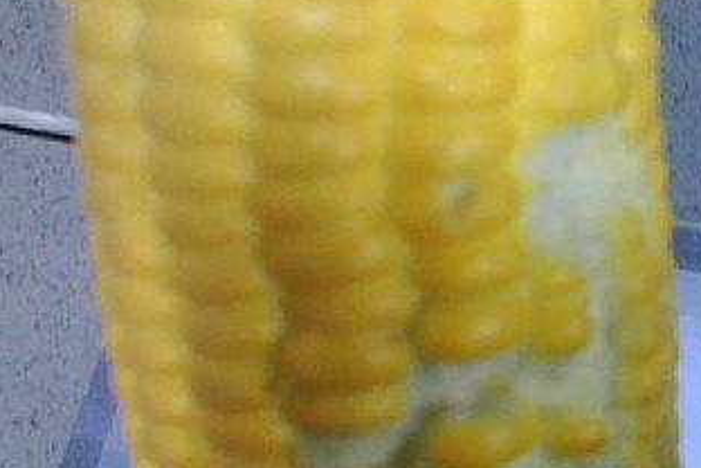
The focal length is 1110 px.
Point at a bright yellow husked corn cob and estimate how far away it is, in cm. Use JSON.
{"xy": [367, 102], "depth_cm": 7.3}
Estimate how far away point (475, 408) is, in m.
0.080
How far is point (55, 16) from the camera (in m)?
0.483
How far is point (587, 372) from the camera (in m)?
0.083
